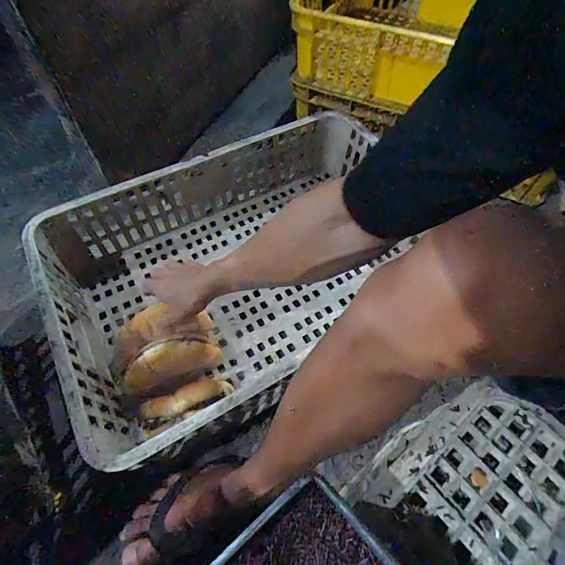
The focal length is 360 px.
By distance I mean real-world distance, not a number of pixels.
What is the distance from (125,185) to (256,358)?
36.1 cm

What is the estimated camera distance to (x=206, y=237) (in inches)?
27.80

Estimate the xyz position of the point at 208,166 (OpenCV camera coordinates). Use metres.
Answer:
(-0.135, -0.211, 0.647)

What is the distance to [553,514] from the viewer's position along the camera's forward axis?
0.964 ft

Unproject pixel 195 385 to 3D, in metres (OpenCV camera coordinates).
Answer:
(-0.125, 0.147, 0.510)

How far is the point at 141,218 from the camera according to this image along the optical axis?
0.654 metres

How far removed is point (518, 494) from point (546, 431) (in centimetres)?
6.6

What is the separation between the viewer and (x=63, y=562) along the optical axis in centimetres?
43.3

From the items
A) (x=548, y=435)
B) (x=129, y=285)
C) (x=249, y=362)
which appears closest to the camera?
(x=548, y=435)

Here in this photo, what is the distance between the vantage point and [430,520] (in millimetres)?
293

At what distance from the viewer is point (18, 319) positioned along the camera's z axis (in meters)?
0.430

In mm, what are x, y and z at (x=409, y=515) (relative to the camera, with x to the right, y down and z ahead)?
(105, 193, 295)

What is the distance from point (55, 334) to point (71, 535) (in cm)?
25.3

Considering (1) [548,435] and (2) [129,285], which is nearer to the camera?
(1) [548,435]

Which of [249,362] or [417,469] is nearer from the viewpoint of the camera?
[417,469]

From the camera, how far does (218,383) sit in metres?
0.527

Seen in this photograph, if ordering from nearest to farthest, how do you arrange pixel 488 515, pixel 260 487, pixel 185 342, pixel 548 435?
pixel 488 515 → pixel 548 435 → pixel 260 487 → pixel 185 342

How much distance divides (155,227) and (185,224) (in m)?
0.057

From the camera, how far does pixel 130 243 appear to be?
0.673m

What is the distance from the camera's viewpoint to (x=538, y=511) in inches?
11.62

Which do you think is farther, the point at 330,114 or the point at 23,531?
the point at 330,114

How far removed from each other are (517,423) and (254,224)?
1.762 feet

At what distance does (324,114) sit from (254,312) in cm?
41.2
